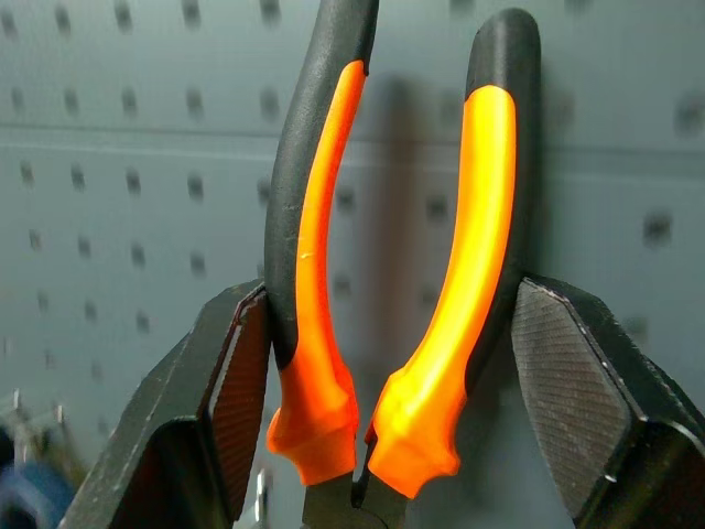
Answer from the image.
- pixel (570, 314) distance to camera (cm): 7.2
- greater camera distance (pixel (597, 313), pixel (678, 223)): pixel (678, 223)
- line length pixel (597, 313) to pixel (570, 314) (cm): 0.5
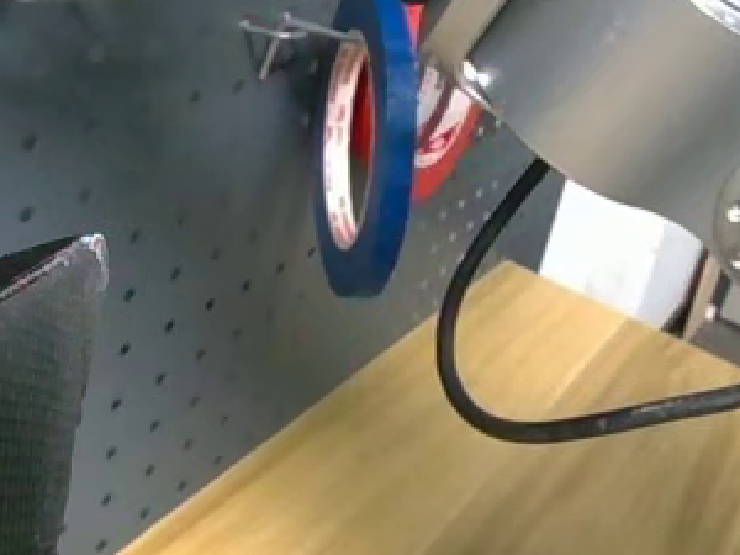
- pixel (531, 260) distance to camera (cm): 74.2
- greater camera distance (pixel (588, 341), pixel (371, 400)): pixel (588, 341)
- line length pixel (728, 242) to pixel (351, 487) (cm): 32.4
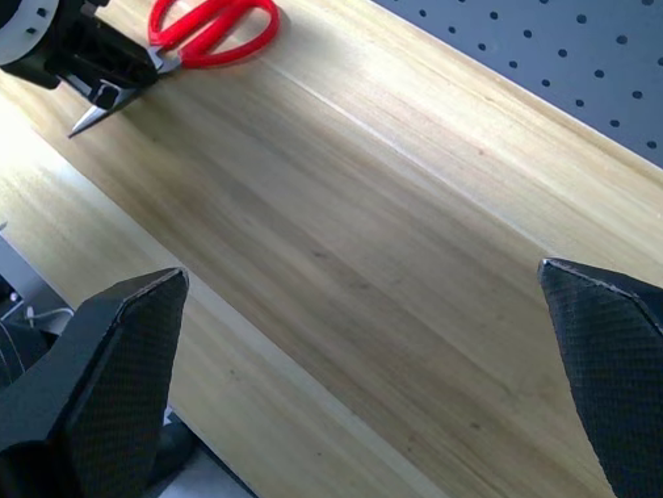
- pixel (168, 342) distance to camera (cm): 9.3
- greater camera distance (pixel (276, 170), pixel (284, 430)): pixel (276, 170)
- line length pixel (284, 430) to pixel (168, 342) (cm): 16.5
